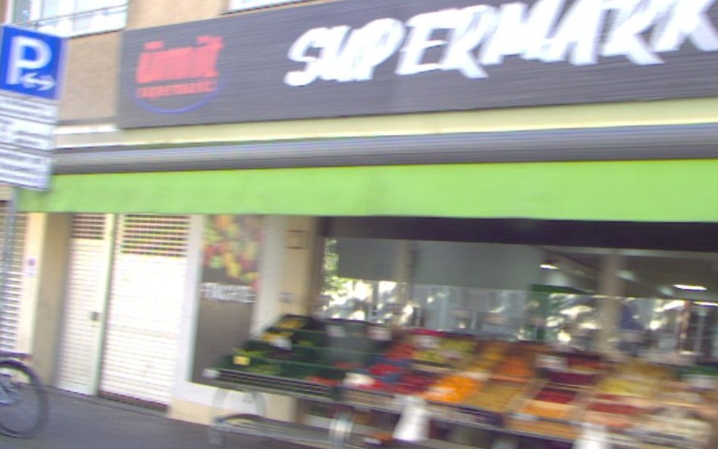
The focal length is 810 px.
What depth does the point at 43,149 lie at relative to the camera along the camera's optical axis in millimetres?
8068

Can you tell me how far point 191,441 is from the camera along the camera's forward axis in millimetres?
8600

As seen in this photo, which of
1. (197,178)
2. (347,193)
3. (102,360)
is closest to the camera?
(347,193)

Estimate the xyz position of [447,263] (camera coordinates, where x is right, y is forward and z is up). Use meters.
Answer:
(1.24, 11.27, -0.51)

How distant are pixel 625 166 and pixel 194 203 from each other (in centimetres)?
361

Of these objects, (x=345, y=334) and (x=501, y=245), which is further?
(x=345, y=334)

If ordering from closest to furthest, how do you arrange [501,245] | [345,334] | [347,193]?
[347,193] → [501,245] → [345,334]

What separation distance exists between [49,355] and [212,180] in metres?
6.78

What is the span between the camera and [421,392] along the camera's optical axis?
6990mm

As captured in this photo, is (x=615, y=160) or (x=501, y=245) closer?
(x=615, y=160)

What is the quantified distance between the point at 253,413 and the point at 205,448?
47.3 inches

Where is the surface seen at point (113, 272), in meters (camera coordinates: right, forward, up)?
(-3.40, 11.75, -0.67)

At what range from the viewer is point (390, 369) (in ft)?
24.7

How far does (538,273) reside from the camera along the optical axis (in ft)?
44.6

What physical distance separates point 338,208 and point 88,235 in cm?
781

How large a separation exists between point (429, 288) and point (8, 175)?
521 cm

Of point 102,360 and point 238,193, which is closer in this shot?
point 238,193

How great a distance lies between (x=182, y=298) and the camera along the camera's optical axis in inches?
403

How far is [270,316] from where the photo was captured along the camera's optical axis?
30.6ft

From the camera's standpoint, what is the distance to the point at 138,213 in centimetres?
725

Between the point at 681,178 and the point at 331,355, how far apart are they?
435 centimetres

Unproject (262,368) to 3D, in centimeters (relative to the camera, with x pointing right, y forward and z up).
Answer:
(-96, 813, -138)

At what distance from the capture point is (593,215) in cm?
469
